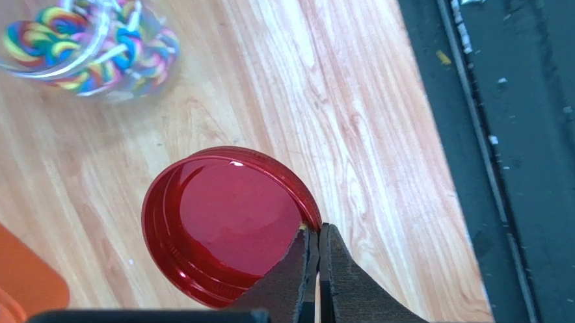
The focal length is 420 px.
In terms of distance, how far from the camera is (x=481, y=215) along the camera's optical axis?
0.337 meters

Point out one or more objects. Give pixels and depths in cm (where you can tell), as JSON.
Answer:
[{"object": "round red lid", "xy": [226, 224], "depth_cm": 15.3}, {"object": "black rail", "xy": [535, 141], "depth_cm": 31.5}, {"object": "clear jar", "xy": [75, 25]}]

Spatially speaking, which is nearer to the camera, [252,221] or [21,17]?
[252,221]

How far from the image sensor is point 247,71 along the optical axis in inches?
12.30

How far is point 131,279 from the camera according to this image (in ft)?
1.060

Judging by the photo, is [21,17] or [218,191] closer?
[218,191]

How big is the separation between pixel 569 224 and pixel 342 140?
0.197 meters

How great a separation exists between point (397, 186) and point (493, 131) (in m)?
0.086

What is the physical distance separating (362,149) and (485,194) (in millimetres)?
114

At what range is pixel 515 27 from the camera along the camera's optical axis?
30.7 cm

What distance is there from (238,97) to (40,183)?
156 millimetres

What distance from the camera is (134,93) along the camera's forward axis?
27.8 centimetres

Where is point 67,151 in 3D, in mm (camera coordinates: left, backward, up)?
(156, -316, 7)

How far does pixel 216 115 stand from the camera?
1.032ft

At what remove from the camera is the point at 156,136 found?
315 millimetres

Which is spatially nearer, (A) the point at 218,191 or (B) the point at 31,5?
(A) the point at 218,191

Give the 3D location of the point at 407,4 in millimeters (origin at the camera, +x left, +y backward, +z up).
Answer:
(-93, -323, 121)

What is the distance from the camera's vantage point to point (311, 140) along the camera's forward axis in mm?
317
